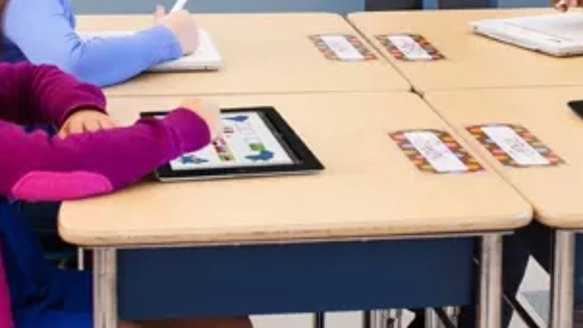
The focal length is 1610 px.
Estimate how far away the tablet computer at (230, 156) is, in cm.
202.0
